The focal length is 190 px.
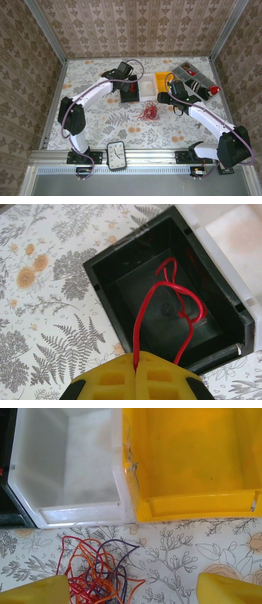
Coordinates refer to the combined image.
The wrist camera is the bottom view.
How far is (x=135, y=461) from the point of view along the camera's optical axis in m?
0.17

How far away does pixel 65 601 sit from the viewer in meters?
0.09

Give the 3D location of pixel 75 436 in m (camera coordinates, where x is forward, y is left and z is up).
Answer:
(0.280, 0.081, 0.101)

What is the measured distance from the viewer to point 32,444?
22.1 cm

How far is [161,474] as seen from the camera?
229mm

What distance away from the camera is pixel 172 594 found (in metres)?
0.20

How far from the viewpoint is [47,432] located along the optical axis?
24.4 cm

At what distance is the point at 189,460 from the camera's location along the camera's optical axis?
224mm

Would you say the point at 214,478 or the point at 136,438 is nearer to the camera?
the point at 136,438

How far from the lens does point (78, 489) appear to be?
25.8 centimetres

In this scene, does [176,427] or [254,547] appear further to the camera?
[176,427]

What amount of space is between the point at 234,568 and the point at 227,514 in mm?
58

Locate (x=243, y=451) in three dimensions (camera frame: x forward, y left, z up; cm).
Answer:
(19.9, -11.6, 5.6)

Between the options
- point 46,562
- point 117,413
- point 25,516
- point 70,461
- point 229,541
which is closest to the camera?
point 117,413

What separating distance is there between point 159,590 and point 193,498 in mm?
105

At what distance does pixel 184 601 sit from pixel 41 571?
179mm

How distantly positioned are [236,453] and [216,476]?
0.109 ft

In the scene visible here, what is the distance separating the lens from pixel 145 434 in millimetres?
228

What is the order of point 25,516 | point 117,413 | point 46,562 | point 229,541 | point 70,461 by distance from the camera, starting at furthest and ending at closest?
point 70,461
point 46,562
point 25,516
point 229,541
point 117,413

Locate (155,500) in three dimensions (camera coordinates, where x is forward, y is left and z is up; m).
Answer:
(0.181, -0.023, 0.005)

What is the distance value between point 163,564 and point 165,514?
0.06 metres

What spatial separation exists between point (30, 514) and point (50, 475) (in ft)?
0.19
